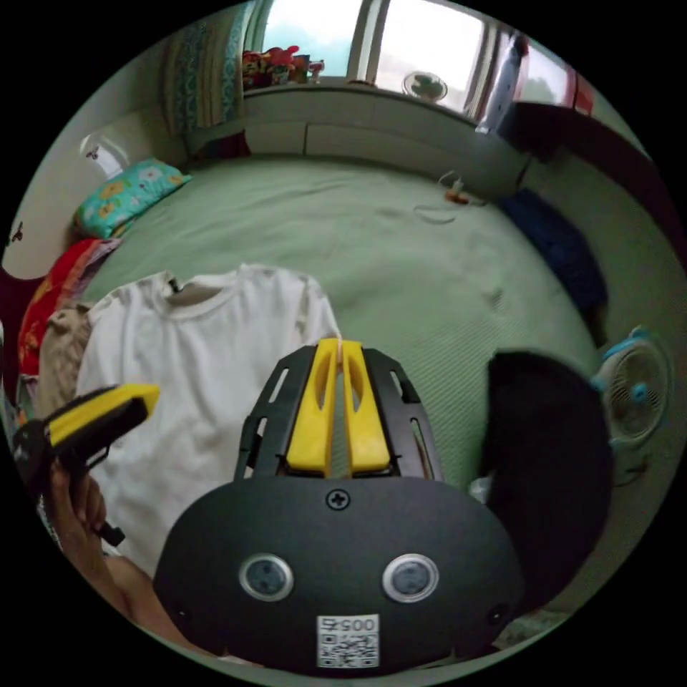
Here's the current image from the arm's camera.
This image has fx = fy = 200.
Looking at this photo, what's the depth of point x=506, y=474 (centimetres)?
12.6
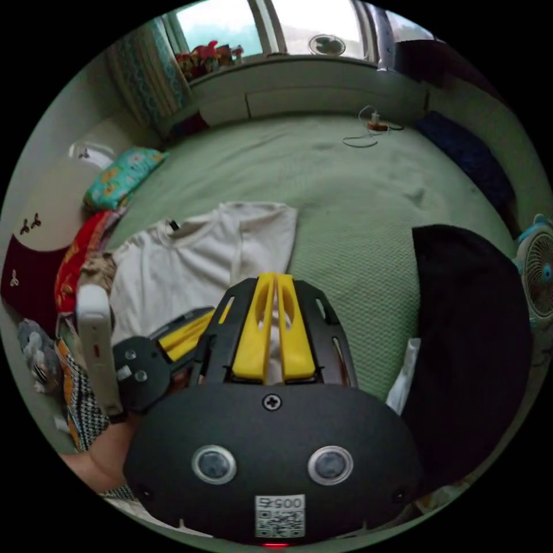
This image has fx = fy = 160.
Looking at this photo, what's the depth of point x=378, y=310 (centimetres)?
20.7
